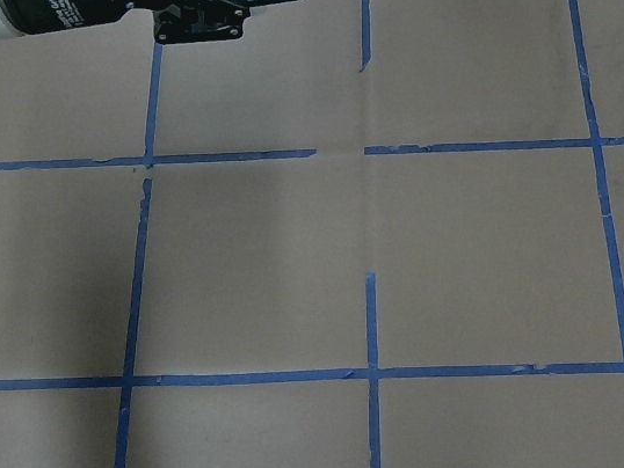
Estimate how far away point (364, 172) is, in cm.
87.0
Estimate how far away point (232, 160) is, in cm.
88.8
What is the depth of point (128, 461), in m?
0.766
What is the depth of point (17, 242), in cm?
86.1
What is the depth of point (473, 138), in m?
0.885
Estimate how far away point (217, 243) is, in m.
0.851
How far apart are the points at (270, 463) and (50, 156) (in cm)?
41.5
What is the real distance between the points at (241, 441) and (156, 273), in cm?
19.3
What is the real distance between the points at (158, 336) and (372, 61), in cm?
38.3
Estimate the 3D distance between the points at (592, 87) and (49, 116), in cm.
61.5
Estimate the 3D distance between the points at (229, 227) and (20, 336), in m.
0.235
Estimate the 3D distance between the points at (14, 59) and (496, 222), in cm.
59.1
